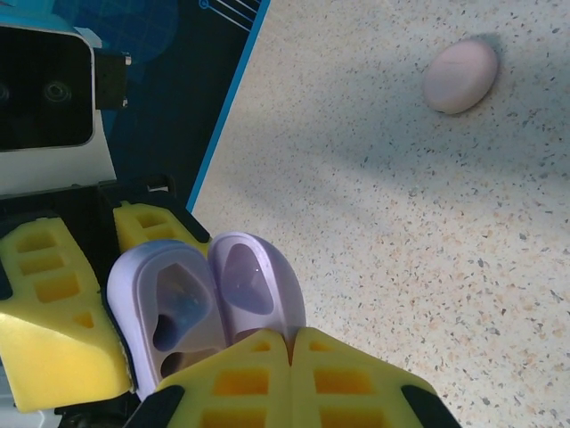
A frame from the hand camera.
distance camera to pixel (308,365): 7 cm.
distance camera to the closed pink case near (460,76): 23 cm.
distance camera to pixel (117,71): 14 cm.
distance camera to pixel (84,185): 15 cm.
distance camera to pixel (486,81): 22 cm.
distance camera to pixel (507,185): 20 cm.
